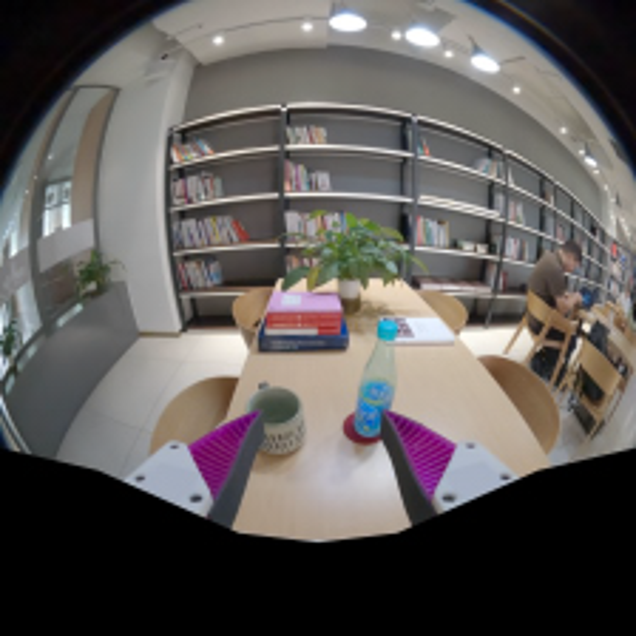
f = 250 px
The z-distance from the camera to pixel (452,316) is 1.09 meters.
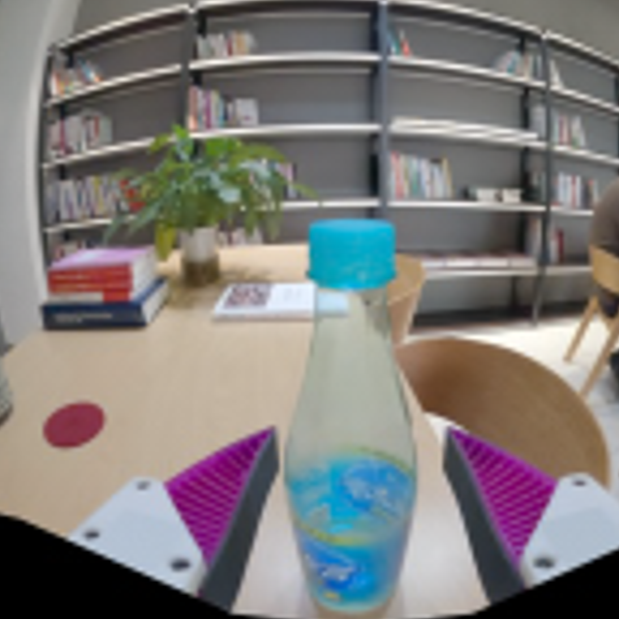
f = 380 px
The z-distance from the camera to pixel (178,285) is 0.86 meters.
